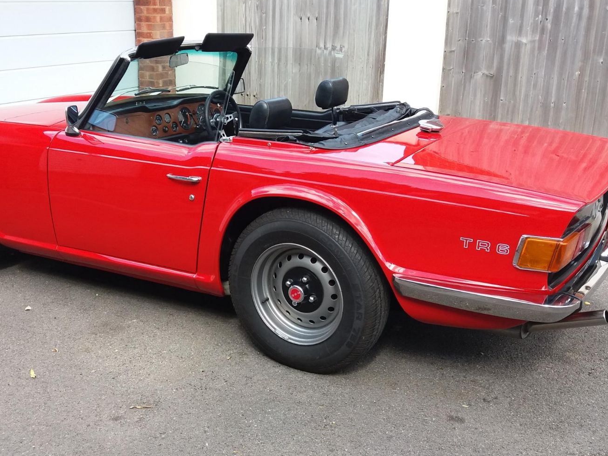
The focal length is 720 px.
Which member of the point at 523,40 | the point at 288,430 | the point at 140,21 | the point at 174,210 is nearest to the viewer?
the point at 288,430

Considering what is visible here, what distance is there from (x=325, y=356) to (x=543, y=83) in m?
4.47

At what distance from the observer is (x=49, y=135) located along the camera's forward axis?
397cm

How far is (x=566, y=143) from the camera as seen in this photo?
3.84 m

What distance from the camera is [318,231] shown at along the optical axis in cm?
327

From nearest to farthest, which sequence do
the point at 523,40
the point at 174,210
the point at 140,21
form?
1. the point at 174,210
2. the point at 523,40
3. the point at 140,21

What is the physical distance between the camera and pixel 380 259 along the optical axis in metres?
3.19

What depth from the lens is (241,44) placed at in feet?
14.0

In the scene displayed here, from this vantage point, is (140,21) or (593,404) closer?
(593,404)

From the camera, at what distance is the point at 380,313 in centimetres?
328

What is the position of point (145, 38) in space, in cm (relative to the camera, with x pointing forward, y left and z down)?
(847, 190, -227)

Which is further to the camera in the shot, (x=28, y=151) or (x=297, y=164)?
(x=28, y=151)

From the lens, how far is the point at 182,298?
4356 millimetres

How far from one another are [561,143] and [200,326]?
216 centimetres

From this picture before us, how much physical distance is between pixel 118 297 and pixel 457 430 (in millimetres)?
2209

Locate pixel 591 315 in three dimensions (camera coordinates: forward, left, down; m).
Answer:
(3.14, -1.22, 0.37)

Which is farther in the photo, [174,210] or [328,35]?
[328,35]

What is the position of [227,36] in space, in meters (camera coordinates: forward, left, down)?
(4.17, 0.45, -1.12)

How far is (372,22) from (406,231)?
478 centimetres

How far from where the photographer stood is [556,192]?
296 centimetres

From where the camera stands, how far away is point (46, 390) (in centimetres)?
329

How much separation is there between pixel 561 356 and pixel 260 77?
2.53m

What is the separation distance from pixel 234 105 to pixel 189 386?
1.70 meters
